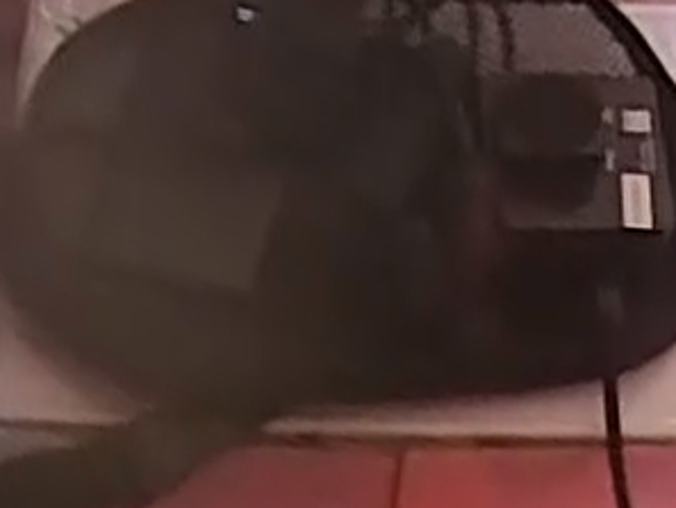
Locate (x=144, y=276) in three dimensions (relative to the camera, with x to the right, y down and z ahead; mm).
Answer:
(-73, 9, 616)

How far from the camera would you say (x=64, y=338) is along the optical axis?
615 mm

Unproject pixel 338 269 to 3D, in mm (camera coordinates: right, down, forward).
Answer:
(0, 6, 607)

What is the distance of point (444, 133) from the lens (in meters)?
0.62

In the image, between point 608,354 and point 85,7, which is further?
point 85,7

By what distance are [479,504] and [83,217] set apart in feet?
0.63

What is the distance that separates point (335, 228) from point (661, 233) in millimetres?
123

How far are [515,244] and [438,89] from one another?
0.07 meters

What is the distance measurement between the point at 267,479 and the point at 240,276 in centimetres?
8.0

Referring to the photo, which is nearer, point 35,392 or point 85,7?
point 35,392

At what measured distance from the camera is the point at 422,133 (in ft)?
2.04

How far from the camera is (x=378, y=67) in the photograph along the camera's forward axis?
0.64m

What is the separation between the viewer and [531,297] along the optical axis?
611mm

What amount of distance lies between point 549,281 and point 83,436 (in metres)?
0.18

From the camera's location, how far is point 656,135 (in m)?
0.65

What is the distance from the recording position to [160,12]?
70.1 centimetres

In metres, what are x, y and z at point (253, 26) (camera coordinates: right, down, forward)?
(-0.035, -0.094, 0.680)

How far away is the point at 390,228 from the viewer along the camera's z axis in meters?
0.61

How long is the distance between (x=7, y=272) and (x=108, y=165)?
0.06 meters

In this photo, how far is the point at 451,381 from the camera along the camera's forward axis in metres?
0.61
